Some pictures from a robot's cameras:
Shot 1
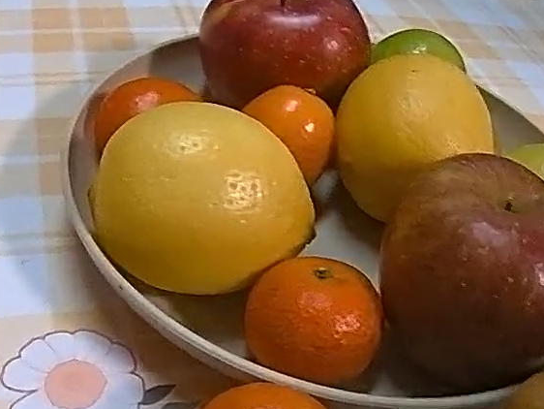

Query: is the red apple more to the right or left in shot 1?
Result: right
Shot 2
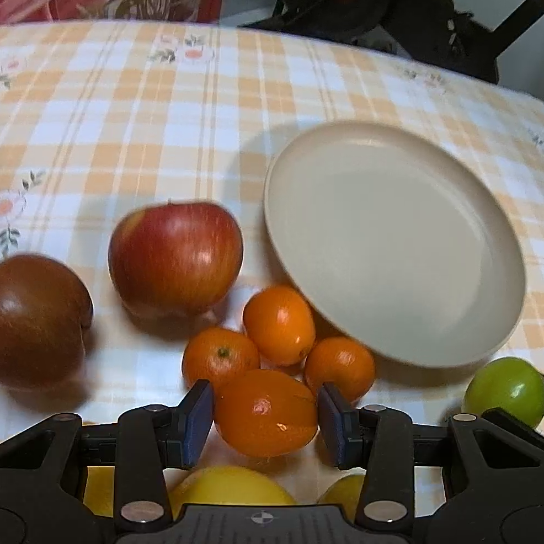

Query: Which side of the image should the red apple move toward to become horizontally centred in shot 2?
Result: right
